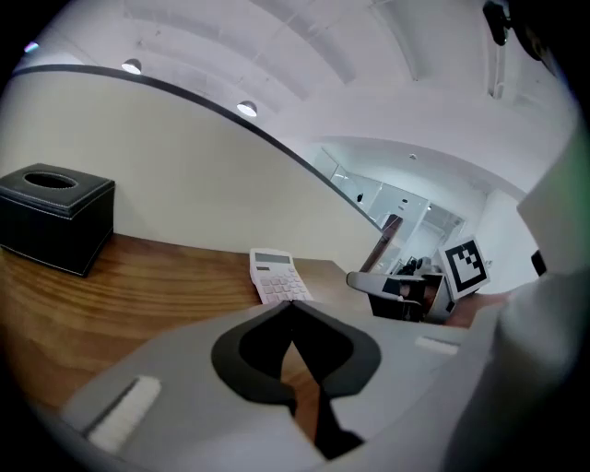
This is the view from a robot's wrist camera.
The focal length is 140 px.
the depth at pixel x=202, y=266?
Pixel x=202, y=266 sits about 23.2 cm away.
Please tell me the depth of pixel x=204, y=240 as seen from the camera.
Its depth is about 27.2 cm.
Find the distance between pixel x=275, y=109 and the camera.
The camera is 325.3 cm from pixel x=275, y=109.
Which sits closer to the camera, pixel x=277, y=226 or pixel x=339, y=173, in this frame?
Should be pixel x=277, y=226.
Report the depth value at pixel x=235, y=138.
20.9 cm.
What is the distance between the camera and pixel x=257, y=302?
Around 22.8 cm.
